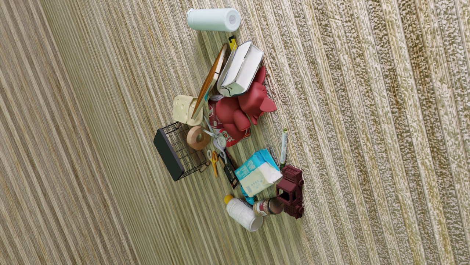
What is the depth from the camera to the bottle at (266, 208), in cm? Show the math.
Edges: (253, 209), (283, 204)
Physical size across the view: about 10.4 cm
Size in pixels = sqrt((283 - 253)^2 + (209 - 204)^2) = 30 px
Focal length: about 340 px
Depth = focal length * physical size / size in pixels = 340 * 10.4 / 30 = 117.9 cm
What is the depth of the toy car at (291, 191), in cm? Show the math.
Edges: (289, 165), (290, 215)
Physical size across the view: about 15.6 cm
Size in pixels = sqrt((290 - 289)^2 + (215 - 165)^2) = 50 px
Depth = focal length * physical size / size in pixels = 340 * 15.6 / 50 = 106.1 cm
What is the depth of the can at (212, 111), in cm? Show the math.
Edges: (217, 94), (217, 132)
Physical size across the view: about 13.2 cm
Size in pixels = 132 - 94 = 38 px
Depth = focal length * physical size / size in pixels = 340 * 13.2 / 38 = 118.1 cm
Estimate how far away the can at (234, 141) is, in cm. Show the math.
Edges: (218, 131), (250, 132)
Physical size across the view: about 10.7 cm
Size in pixels = sqrt((250 - 218)^2 + (132 - 131)^2) = 32 px
Depth = focal length * physical size / size in pixels = 340 * 10.7 / 32 = 113.7 cm
